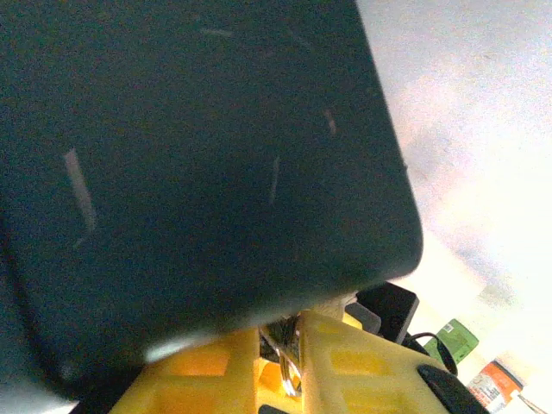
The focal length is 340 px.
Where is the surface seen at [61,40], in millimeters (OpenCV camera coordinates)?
(-31, -24, 49)

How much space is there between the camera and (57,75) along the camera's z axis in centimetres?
5.0

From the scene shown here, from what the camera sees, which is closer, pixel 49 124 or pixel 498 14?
pixel 49 124

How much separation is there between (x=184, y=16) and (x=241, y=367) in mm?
62

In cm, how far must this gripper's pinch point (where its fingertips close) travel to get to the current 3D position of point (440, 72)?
10.1

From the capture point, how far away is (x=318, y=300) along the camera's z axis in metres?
0.065

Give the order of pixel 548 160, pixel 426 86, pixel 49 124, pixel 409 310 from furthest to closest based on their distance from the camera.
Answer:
pixel 409 310, pixel 426 86, pixel 548 160, pixel 49 124

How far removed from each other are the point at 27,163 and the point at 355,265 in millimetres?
55

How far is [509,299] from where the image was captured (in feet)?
0.810

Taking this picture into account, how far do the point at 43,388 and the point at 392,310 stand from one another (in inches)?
5.77

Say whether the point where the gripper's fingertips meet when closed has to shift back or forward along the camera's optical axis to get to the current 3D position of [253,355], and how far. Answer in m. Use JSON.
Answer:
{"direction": "back", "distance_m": 0.025}

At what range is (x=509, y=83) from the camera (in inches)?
3.80

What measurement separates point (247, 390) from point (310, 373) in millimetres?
13

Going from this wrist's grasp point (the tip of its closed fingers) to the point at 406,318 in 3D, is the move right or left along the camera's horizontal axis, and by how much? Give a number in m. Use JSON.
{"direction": "right", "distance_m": 0.061}

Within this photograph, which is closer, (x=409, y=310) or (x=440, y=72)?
(x=440, y=72)

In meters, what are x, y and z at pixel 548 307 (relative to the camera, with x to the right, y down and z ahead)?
(0.164, 0.061, 0.199)

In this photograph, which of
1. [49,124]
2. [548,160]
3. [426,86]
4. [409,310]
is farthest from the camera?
[409,310]

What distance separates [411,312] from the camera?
6.33 inches

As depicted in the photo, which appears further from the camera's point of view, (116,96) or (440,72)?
(440,72)

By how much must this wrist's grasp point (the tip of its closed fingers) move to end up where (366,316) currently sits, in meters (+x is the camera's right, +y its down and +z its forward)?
(0.037, 0.013, 0.047)

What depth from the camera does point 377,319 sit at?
0.470ft

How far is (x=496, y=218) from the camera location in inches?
6.57

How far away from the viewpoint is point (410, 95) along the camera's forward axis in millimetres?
143

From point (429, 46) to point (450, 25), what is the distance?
1.4 cm

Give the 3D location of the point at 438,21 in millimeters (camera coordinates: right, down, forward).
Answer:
(49, -55, 100)

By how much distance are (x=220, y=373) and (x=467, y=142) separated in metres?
0.128

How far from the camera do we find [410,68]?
128mm
